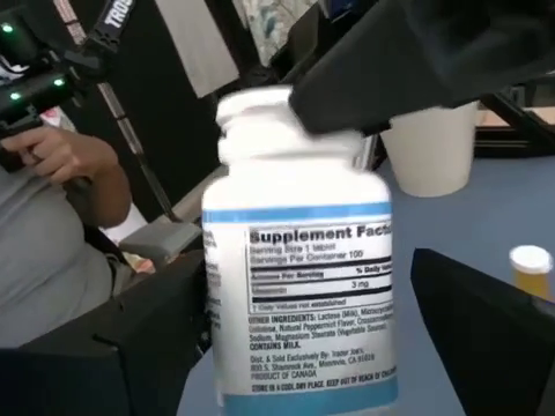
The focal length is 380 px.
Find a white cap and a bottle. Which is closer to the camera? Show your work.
White cap: pixel (532, 260), depth: about 29.0 cm
Bottle: pixel (298, 209), depth: about 8.8 cm
Comparison: 8.8 < 29.0
Closer to the camera: bottle
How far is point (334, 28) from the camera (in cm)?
15.1
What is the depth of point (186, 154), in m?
2.60
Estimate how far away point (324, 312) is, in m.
0.09
